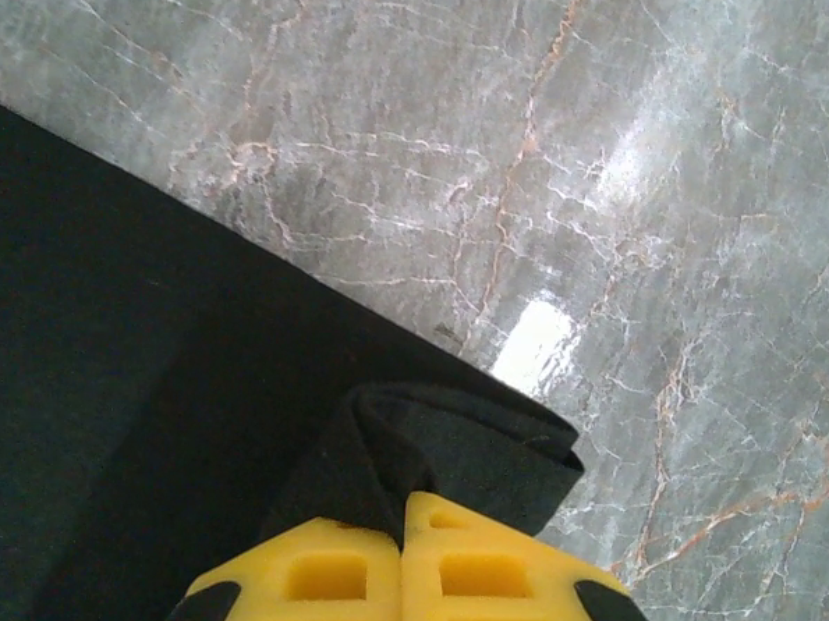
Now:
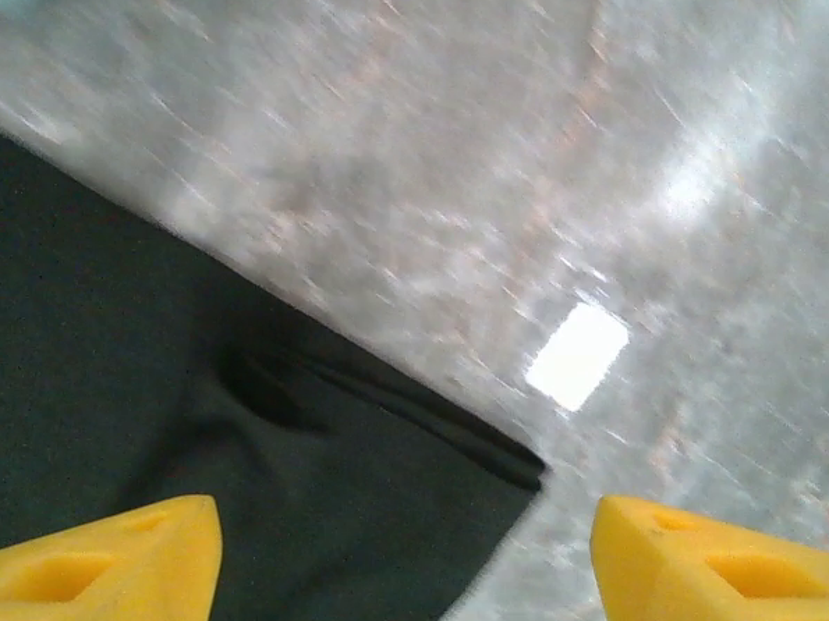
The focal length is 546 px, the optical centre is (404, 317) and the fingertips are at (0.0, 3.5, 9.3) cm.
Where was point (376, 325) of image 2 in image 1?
[355, 267]
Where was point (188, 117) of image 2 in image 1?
[123, 26]
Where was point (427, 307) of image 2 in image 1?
[411, 244]
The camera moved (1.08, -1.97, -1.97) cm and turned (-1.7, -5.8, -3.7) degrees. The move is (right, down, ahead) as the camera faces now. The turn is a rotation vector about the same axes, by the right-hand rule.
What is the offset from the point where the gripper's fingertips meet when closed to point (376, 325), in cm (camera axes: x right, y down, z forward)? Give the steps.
Match in image 1: (355, 267)
Lens distortion: small
Without the rotation = (355, 267) rotated by (1.7, 5.8, 3.7) degrees = (414, 250)
Parallax in y = 250 − 325 = -75 px
Pixels from centre = 250 − 317 = -67 px
Depth = (focal length × move down − pixels from centre × move ahead) / parallax = (546 × (-1.97) − (-67) × (-1.97)) / (-75) = (-1075.62 − 131.99) / (-75) = -1207.61 / (-75) = 16.1 cm
Right of the camera = (x − centre x) × depth / focal length = (376 − 404) × 16.1 / 546 = -0.8 cm
Down from the camera = (y − centre y) × depth / focal length = (325 − 317) × 16.1 / 546 = 0.2 cm
From the fingertips = (right, down, depth) − fingertips = (-0.8, 0.2, 16.1) − (0.0, 3.5, 9.3) = (-0.8, -3.3, 6.8) cm
Between the fingers? no
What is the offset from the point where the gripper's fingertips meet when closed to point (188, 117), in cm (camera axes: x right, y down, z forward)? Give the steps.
Match in image 1: (123, 26)
Lens distortion: small
Without the rotation = (123, 26) rotated by (1.7, 5.8, 3.7) degrees = (205, 3)
Parallax in y = 3 − 117 = -114 px
Pixels from centre = 3 − 317 = -314 px
Depth = (focal length × move down − pixels from centre × move ahead) / parallax = (546 × (-1.97) − (-314) × (-1.97)) / (-114) = (-1075.62 − 618.58) / (-114) = -1694.2 / (-114) = 14.9 cm
Right of the camera = (x − centre x) × depth / focal length = (188 − 404) × 14.9 / 546 = -5.9 cm
Down from the camera = (y − centre y) × depth / focal length = (117 − 317) × 14.9 / 546 = -5.5 cm
From the fingertips = (right, down, depth) − fingertips = (-5.9, -5.5, 14.9) − (0.0, 3.5, 9.3) = (-5.9, -9.0, 5.6) cm
Between the fingers? no
